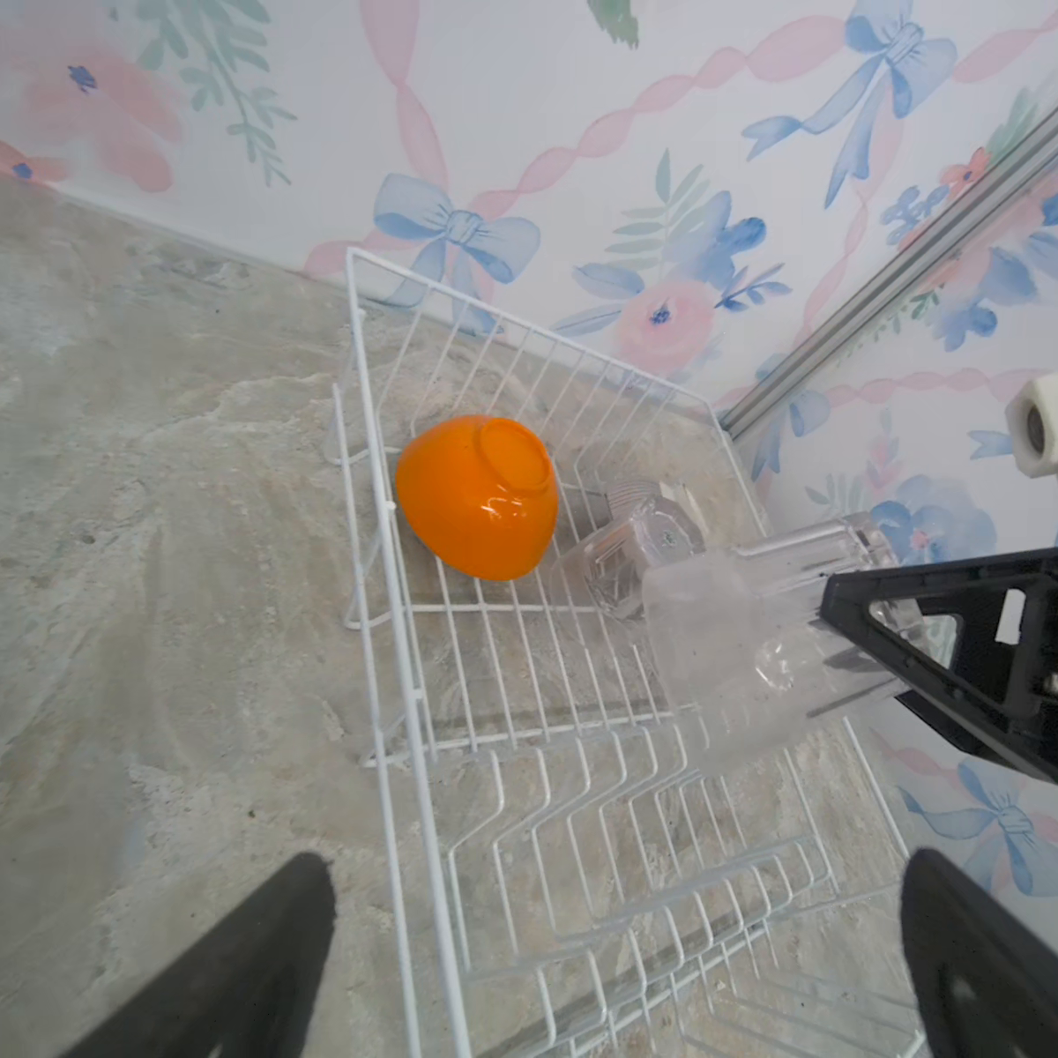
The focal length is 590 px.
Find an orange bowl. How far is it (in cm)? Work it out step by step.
Pixel: (475, 495)
Edges: (466, 574), (488, 416)
Size in pixels = √((488 - 466)² + (574 - 416)²) = 160 px
Physical size ≈ 9.6 cm
Distance = focal length × physical size / size in pixels = 590 × 9.6 / 160 = 35.4 cm
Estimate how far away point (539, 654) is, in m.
0.42
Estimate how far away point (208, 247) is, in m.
0.42
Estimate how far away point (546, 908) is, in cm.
33.7
